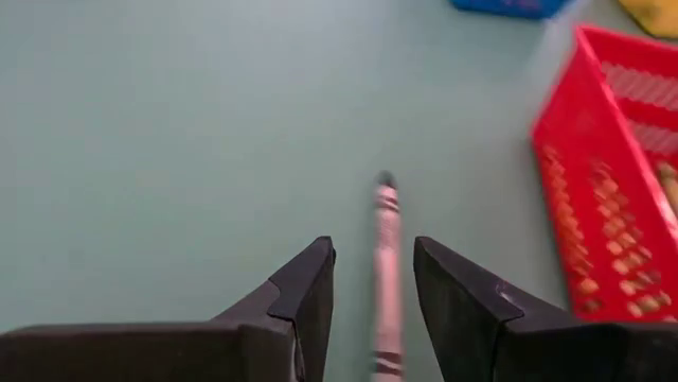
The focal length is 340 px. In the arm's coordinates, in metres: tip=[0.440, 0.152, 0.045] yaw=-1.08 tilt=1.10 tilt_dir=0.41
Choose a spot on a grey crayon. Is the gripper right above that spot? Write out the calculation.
Grey crayon: pixel (386, 277)
Spot straight below the gripper: (350, 316)
Gap right in the picture ≈ 0.016 m
Gap up in the picture ≈ 0.017 m
Picture right, in the arm's axes = (cos(yaw), sin(yaw)) = (cos(-1.08), sin(-1.08)) = (0.471, -0.882)
Picture up, in the arm's axes = (-sin(yaw), cos(yaw)) = (0.882, 0.471)
Move = gap right × picture right + gap up × picture up = 0.016 × (0.471, -0.882) + 0.017 × (0.882, 0.471) = (0.023, -0.006) m
Target = tip + move = (0.440, 0.152) + (0.023, -0.006) = (0.463, 0.146) m
Distance to move = √(0.023² + (-0.006)²) = 0.024 m
Lined up (within 0.02 m)? 0.024 ≥ 0.02, so no
